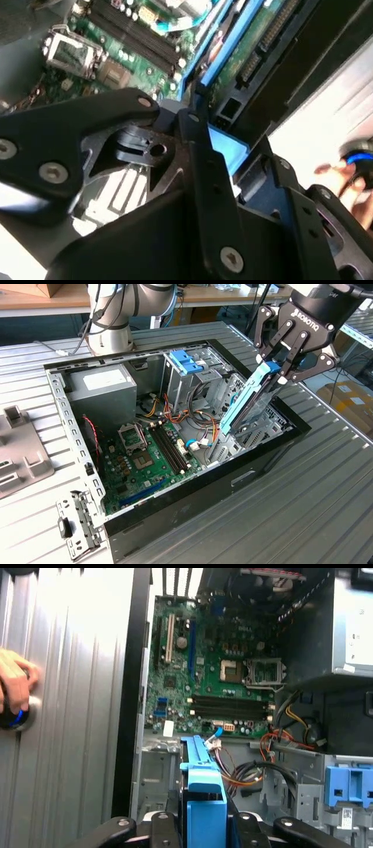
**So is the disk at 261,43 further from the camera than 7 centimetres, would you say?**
Yes

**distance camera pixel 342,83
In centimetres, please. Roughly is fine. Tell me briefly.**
41 centimetres or so.

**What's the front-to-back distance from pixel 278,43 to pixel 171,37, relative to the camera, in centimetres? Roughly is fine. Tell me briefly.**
Pixel 171,37 is farther by 28 centimetres.

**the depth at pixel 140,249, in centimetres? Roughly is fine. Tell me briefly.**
Its depth is about 7 centimetres.

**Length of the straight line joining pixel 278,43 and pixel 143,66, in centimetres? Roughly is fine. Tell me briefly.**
Straight line: 33 centimetres.

